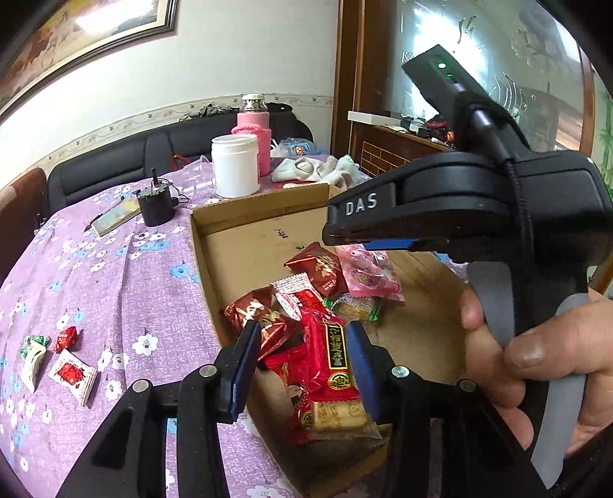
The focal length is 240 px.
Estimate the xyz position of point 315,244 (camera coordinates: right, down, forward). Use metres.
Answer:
(0.014, -0.022, 0.257)

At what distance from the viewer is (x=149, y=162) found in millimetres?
1051

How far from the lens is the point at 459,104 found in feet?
0.170

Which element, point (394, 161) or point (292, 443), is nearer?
point (292, 443)

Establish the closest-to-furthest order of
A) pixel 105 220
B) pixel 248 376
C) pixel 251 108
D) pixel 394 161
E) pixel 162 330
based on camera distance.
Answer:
pixel 248 376 → pixel 162 330 → pixel 105 220 → pixel 251 108 → pixel 394 161

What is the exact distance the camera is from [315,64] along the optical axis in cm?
128.4

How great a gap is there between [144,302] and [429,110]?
1.368 meters

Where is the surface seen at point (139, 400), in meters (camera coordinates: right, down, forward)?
(-0.054, 0.045, 0.054)

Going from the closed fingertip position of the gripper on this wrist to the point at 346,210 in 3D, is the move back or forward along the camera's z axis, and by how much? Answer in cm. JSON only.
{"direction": "back", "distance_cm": 2.7}

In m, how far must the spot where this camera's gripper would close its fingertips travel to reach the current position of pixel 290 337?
0.044

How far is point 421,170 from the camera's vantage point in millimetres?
65

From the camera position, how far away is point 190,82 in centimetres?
106.5

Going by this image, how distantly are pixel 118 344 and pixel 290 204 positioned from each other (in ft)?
0.912

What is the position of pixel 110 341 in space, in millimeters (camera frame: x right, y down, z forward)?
(-183, 73, 158)

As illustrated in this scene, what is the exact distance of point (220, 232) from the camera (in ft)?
0.962

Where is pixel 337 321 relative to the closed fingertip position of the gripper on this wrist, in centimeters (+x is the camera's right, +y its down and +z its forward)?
(2.3, 0.2, 1.9)

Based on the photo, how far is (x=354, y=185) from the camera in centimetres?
41.5

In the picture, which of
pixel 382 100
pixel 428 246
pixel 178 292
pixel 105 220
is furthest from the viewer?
pixel 382 100

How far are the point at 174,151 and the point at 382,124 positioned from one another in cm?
116.9

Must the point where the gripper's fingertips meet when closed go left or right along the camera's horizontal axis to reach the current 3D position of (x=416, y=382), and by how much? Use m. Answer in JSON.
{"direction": "right", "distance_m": 0.039}

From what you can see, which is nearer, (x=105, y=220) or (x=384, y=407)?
(x=384, y=407)

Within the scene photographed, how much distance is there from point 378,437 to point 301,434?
0.048 metres

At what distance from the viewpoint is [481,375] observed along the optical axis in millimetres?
74

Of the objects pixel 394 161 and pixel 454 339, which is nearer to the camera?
pixel 454 339

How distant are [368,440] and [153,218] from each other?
39.5 cm

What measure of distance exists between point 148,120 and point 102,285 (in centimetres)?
152.2

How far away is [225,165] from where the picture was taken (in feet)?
1.174
